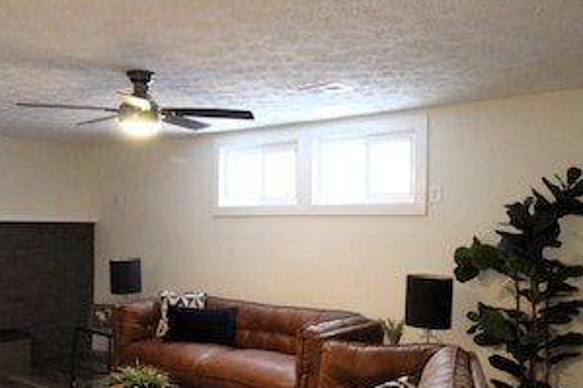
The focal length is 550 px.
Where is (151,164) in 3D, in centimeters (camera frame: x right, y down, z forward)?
(-159, -32, 611)

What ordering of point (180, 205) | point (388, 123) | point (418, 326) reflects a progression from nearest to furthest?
1. point (418, 326)
2. point (388, 123)
3. point (180, 205)

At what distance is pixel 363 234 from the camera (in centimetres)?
466

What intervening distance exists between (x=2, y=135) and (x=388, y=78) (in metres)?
4.25

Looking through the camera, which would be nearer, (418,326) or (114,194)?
(418,326)

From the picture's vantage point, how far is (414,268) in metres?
4.40

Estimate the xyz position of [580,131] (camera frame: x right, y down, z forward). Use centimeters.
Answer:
(189, -40, 383)

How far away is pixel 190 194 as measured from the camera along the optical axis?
228 inches

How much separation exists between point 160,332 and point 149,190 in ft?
6.14

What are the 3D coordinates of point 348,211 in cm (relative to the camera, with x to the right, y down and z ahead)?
(47, 16, 473)

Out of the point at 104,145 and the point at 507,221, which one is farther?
the point at 104,145

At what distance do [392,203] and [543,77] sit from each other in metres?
1.45

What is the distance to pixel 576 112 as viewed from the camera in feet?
12.6

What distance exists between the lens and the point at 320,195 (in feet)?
16.3

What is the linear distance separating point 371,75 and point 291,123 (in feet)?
5.42

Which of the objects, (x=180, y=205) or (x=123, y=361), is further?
(x=180, y=205)

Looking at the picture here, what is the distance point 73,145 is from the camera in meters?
6.41

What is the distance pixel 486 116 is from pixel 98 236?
15.1 ft

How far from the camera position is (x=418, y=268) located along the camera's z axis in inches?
173

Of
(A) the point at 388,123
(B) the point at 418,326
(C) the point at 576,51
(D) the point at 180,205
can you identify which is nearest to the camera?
(C) the point at 576,51

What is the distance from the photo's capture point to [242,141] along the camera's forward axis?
542 cm

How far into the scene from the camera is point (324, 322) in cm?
413

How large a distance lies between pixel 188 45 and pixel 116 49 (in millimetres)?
397
